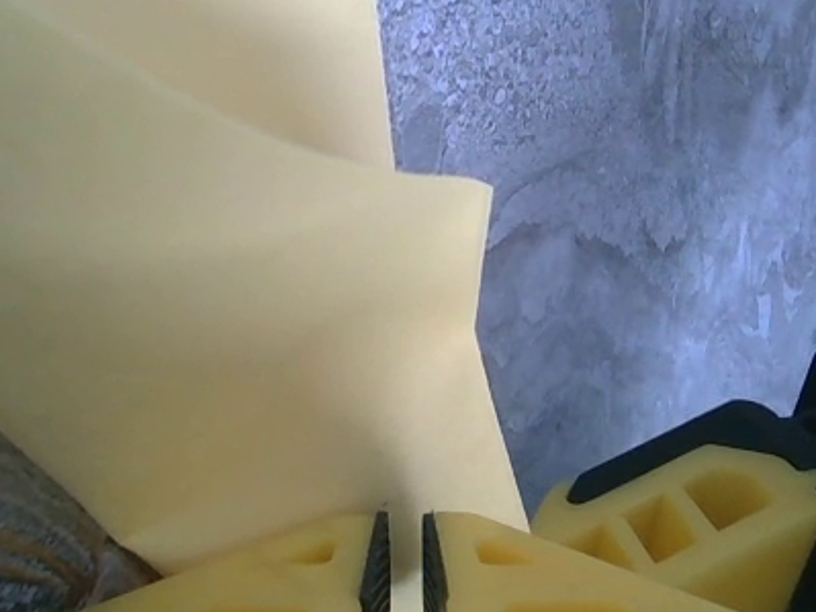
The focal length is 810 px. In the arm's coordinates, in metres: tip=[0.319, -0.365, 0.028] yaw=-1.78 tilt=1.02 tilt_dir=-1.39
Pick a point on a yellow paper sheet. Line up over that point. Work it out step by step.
Yellow paper sheet: at (58, 99)
Spot straight below the gripper: (315, 528)
Offset right in the picture ~ -0.038 m
Offset up in the picture ~ 0.050 m
Picture right, in the arm's axes = (cos(yaw), sin(yaw)) = (cos(-1.78), sin(-1.78)) = (-0.208, -0.978)
Picture up, in the arm's axes = (-sin(yaw), cos(yaw)) = (0.978, -0.208)
Move = offset right * picture right + offset up * picture up = -0.038 * (-0.208, -0.978) + 0.050 * (0.978, -0.208) = (0.057, 0.027) m
Target = tip + move = (0.319, -0.365) + (0.057, 0.027) = (0.376, -0.338) m
Length of the move = sqrt(0.057**2 + 0.027**2) = 0.063 m
Lined up to begin with (within 0.02 m)? 0.063 >= 0.02, so no
